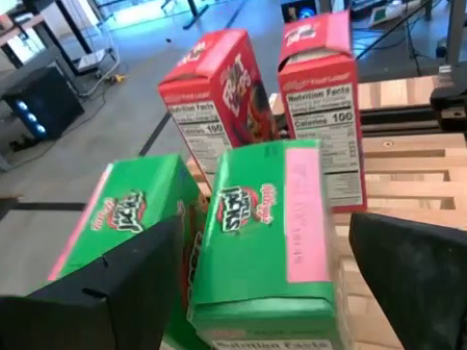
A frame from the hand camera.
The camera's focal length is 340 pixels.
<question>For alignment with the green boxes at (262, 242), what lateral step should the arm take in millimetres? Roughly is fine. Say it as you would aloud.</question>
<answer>Left by two millimetres</answer>
